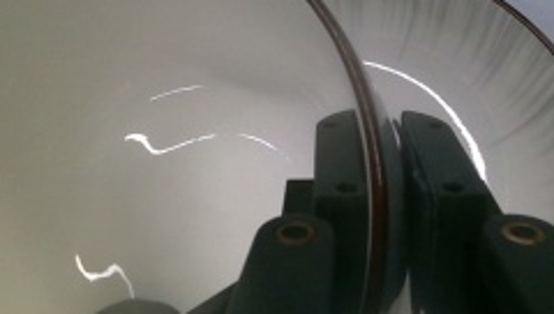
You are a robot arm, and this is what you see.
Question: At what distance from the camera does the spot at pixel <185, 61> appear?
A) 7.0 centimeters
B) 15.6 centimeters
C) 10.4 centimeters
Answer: B)

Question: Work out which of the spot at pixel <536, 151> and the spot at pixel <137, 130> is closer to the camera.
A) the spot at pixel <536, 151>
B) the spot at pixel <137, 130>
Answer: A)

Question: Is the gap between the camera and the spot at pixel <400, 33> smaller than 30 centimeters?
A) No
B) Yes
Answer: B)

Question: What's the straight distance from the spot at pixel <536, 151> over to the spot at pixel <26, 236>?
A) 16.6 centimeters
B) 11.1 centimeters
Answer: A)

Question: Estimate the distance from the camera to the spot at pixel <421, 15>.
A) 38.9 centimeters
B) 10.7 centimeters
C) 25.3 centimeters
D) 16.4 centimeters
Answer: D)

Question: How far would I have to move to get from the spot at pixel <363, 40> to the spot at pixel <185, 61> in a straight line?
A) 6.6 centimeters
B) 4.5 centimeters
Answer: A)

